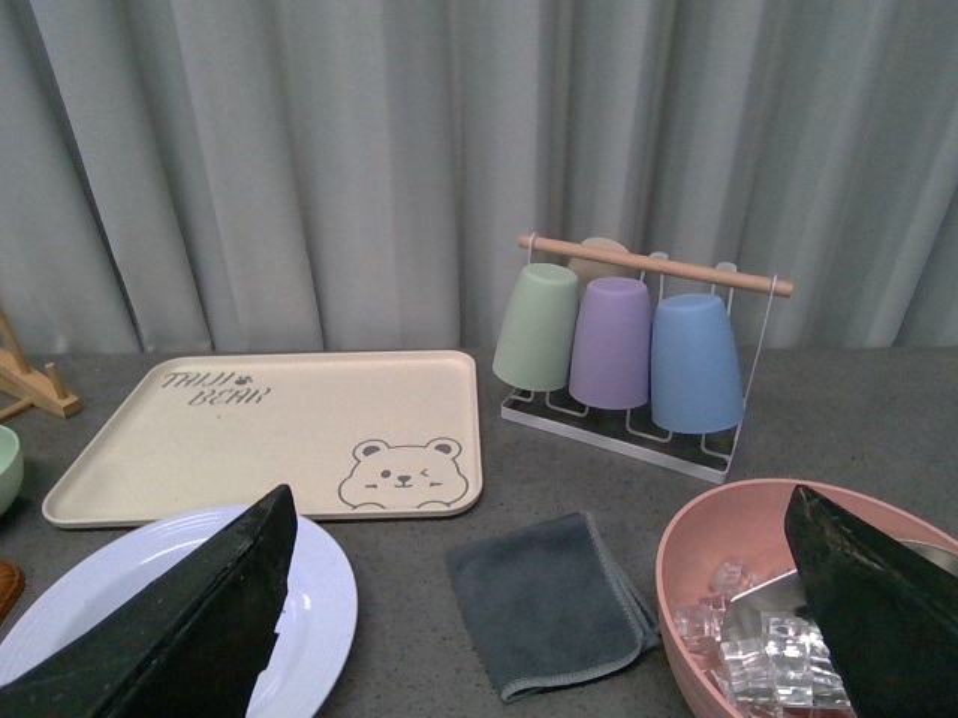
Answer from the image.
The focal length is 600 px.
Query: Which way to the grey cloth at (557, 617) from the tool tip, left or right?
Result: right
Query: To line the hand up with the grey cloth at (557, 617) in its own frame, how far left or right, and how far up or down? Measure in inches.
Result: 1.8 inches right, 11.4 inches down
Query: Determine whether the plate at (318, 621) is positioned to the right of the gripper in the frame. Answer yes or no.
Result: no
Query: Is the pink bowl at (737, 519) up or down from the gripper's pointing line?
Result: down
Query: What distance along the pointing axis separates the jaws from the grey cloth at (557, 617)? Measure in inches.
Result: 7.7 inches
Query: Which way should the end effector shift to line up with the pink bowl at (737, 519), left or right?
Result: right
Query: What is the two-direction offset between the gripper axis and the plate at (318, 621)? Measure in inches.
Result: 4.5 inches left, 10.7 inches down
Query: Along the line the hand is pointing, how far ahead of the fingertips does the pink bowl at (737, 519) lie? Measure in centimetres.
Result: 22.2 centimetres
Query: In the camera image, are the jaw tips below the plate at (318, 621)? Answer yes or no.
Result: no
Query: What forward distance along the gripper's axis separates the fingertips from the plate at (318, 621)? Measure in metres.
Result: 0.178 metres
